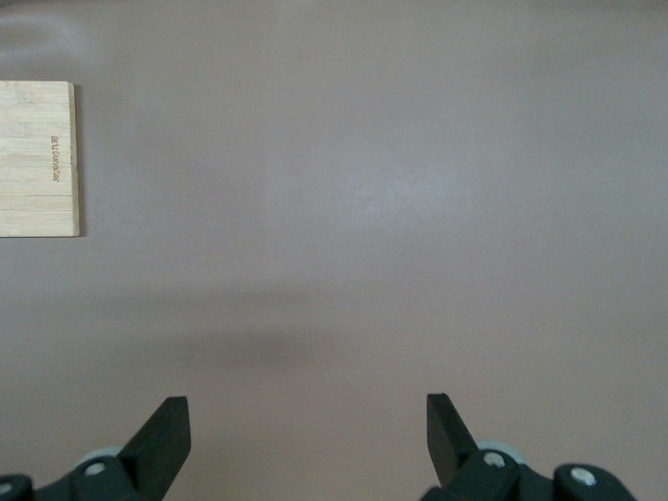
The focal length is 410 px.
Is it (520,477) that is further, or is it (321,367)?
(321,367)

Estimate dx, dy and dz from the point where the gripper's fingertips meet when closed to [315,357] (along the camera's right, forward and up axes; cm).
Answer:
(-2.3, 49.7, -11.3)

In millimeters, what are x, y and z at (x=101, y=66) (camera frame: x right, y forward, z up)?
(-369, 629, 293)

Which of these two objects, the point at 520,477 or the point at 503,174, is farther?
the point at 503,174

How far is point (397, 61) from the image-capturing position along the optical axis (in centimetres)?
63.8

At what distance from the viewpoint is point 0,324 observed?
64.7 centimetres

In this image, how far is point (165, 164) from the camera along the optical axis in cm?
63.9

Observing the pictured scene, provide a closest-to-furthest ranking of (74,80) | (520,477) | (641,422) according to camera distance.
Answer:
(520,477), (74,80), (641,422)

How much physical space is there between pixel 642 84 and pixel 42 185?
96.4 cm

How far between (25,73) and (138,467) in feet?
2.463

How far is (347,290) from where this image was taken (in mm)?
656

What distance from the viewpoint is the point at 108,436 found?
0.661 m

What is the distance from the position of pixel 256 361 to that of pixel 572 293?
53.3 centimetres

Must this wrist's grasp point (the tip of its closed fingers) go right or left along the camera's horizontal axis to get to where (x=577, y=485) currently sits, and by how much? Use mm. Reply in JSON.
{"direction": "right", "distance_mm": 66}

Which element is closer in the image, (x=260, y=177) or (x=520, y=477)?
(x=520, y=477)

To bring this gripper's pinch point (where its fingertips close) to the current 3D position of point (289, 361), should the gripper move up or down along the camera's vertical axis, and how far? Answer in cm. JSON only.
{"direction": "down", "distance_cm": 11.9}

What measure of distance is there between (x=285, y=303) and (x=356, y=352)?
0.141 meters

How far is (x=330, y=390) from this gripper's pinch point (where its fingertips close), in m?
0.529

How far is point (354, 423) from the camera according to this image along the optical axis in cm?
66.9

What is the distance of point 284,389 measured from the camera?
0.663m

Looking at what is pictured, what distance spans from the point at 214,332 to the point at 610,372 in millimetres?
662

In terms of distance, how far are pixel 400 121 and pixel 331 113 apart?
110 mm

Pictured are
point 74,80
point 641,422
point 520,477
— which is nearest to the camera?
point 520,477

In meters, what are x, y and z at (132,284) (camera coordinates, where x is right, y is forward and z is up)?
(-0.330, 0.648, -0.052)

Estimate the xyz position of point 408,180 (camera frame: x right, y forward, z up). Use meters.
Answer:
(0.116, 0.649, 0.116)

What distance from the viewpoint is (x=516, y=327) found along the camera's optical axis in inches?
26.18

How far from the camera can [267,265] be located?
65.1 cm
